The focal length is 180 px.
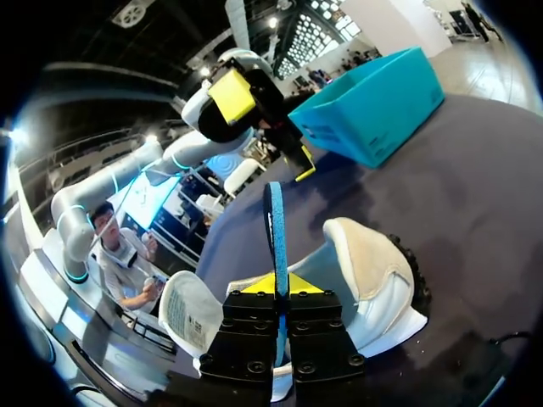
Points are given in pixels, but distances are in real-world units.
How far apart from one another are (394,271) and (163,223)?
3.134 meters

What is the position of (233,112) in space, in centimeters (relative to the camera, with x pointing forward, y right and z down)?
(9.8, -3.1, -6.1)

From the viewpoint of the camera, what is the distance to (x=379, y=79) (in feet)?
0.673

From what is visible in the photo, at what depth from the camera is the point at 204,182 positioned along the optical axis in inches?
185.75

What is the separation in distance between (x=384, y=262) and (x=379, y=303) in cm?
2.3

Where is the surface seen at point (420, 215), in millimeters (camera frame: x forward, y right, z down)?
(165, 161, 9)

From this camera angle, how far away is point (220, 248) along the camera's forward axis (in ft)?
1.899

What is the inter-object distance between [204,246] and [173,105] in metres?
6.642

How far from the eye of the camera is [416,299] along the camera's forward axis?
10.7cm

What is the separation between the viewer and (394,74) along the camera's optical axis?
201 millimetres

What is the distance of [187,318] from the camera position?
90mm

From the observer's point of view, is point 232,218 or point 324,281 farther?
point 232,218

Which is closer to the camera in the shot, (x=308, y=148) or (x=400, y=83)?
(x=400, y=83)

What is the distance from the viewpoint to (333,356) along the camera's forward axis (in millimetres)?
46

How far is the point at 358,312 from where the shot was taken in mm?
76

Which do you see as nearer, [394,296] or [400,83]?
[394,296]

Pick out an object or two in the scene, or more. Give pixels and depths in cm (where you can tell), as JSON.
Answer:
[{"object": "blue insole", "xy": [276, 221]}, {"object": "shoe", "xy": [369, 272], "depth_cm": 7.8}]

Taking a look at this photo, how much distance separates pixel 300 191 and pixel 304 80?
7.403 meters
